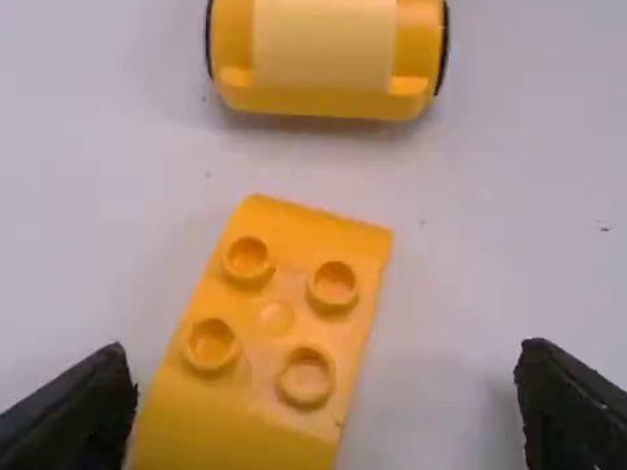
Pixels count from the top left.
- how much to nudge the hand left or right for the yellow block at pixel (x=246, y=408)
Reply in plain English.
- In the left-right direction, the yellow block at pixel (x=246, y=408) is displaced from the claw by 1.3 centimeters left.
